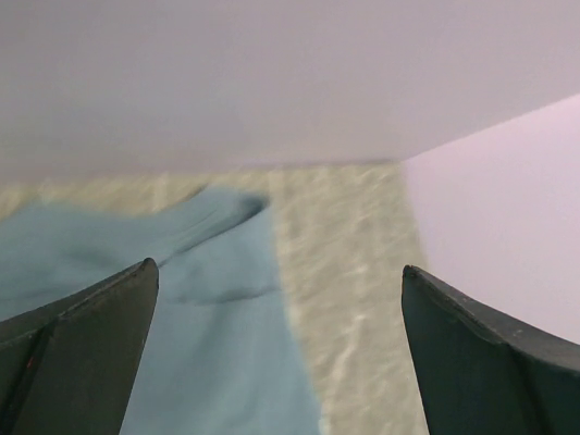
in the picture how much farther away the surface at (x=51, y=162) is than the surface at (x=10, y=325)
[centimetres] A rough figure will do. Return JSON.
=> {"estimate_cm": 17}
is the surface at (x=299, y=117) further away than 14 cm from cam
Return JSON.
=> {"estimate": true}
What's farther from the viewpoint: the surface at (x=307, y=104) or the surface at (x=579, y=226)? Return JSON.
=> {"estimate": "surface at (x=579, y=226)"}
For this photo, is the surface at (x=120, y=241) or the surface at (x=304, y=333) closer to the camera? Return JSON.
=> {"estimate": "surface at (x=120, y=241)"}
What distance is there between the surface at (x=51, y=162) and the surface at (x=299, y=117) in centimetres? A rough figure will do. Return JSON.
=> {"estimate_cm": 18}
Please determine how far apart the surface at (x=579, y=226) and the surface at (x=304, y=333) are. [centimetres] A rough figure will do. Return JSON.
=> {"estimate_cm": 45}
